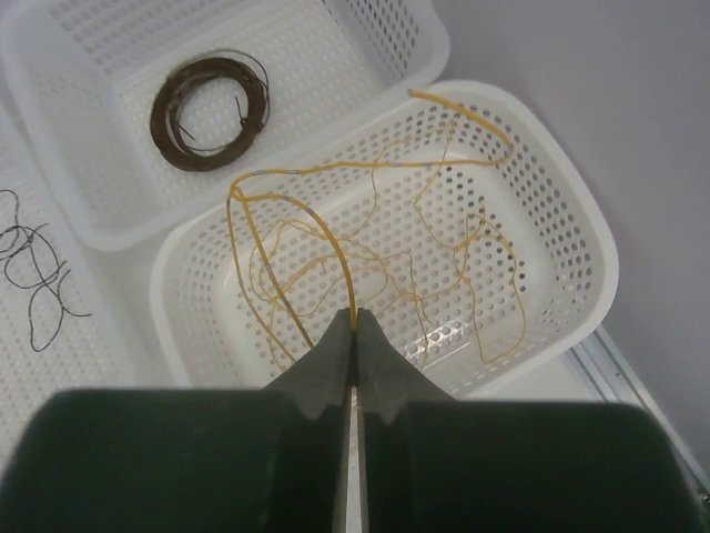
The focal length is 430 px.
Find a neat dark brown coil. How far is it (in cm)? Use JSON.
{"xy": [191, 77], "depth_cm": 46.8}
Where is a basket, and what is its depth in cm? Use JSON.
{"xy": [534, 194], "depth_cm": 38.9}
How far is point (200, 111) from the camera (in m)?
0.468
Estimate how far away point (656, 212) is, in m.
0.295
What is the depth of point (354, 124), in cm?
35.6
